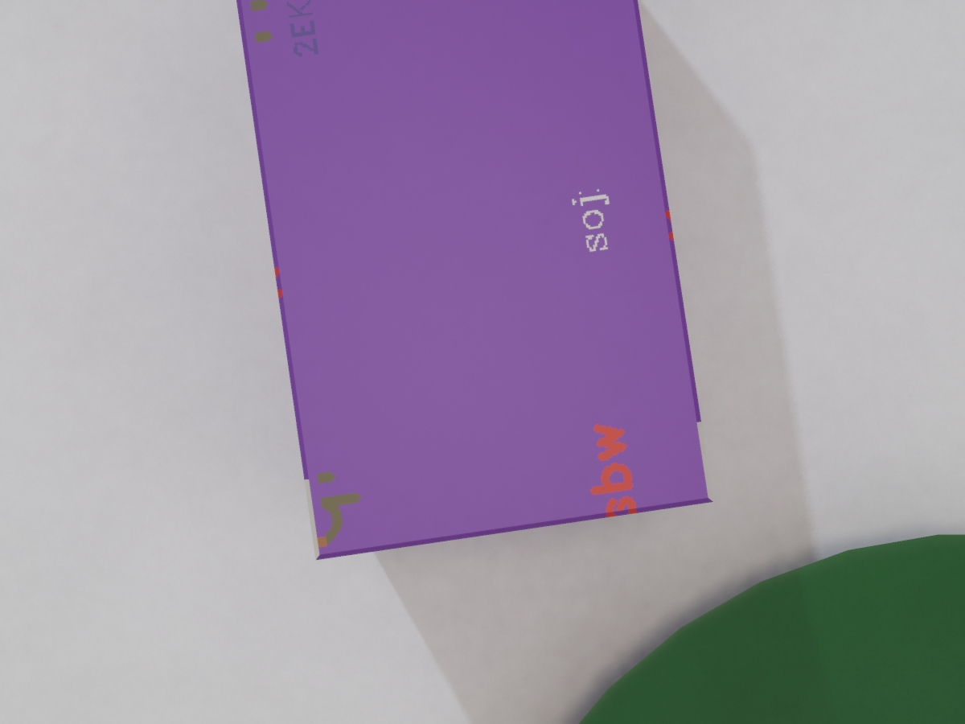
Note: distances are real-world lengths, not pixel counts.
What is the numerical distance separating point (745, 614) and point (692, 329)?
6.0 cm

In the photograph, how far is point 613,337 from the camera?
0.239 metres

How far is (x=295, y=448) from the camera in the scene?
319 millimetres

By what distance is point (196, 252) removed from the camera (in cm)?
32.1

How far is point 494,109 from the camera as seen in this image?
0.241m

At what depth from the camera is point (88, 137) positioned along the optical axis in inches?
12.66

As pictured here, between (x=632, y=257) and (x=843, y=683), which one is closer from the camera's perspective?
(x=632, y=257)

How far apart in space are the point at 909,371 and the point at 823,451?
24 mm

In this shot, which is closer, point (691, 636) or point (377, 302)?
point (377, 302)

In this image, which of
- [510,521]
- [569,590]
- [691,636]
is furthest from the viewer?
[569,590]

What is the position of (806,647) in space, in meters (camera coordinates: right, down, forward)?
(0.063, 0.056, 0.303)

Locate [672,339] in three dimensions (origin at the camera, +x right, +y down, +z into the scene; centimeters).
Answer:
(2.9, -0.3, 23.9)

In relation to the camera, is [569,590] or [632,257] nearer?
[632,257]

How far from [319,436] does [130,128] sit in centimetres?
11.3

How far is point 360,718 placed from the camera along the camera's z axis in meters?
0.317

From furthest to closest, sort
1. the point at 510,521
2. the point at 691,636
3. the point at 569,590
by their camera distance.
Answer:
the point at 569,590 → the point at 691,636 → the point at 510,521

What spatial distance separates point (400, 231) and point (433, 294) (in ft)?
0.036

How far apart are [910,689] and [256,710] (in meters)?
0.131

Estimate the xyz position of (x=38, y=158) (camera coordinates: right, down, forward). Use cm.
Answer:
(-9.2, -4.2, 32.2)

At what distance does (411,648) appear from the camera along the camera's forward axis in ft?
1.043

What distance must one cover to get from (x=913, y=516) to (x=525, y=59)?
0.451ft

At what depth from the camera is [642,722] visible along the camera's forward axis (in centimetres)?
30.0

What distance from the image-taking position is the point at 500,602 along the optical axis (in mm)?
318
